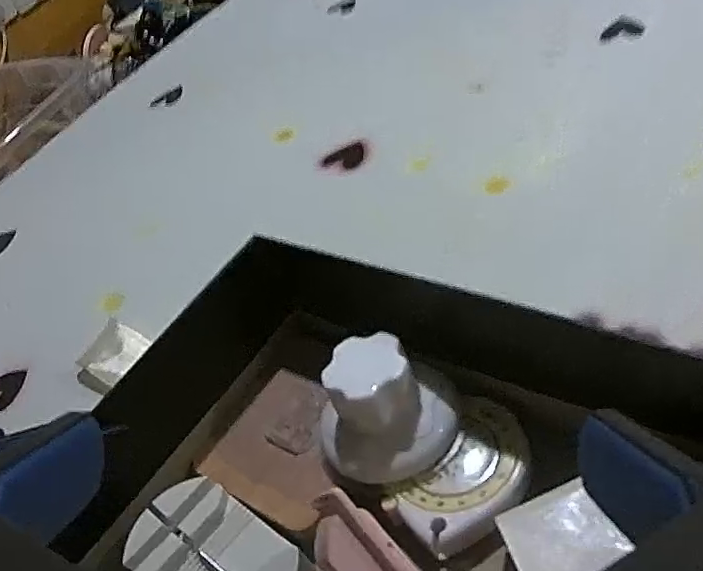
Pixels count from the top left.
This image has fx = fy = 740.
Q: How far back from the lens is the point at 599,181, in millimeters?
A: 351 millimeters.
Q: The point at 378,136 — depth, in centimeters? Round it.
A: 44 centimeters.
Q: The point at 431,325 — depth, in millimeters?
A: 260 millimeters.
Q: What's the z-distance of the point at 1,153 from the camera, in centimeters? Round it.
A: 64 centimeters.
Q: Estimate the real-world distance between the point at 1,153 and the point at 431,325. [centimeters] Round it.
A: 54 centimeters.
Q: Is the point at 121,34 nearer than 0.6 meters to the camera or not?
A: No.
